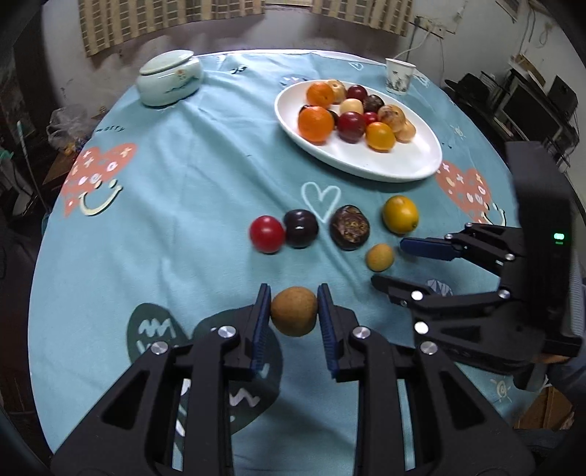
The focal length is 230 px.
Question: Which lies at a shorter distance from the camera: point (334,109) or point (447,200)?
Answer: point (447,200)

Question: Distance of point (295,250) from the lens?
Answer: about 20.5cm

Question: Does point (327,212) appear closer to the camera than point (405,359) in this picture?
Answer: no

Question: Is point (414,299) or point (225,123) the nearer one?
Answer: point (414,299)

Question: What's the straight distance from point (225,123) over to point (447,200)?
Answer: about 33.2cm

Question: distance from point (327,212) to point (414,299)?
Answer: about 12.6cm

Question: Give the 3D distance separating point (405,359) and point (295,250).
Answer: about 14.9cm

